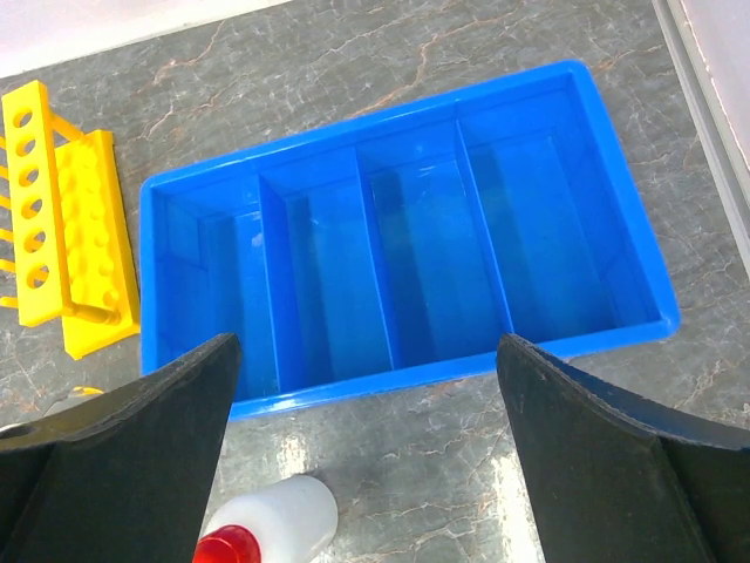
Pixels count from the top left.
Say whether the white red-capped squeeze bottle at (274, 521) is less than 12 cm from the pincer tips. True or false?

false

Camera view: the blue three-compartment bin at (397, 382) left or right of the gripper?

right

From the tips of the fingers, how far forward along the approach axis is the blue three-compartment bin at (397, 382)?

5 cm

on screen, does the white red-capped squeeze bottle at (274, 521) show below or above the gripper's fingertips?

below

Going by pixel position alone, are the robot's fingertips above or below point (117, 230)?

below

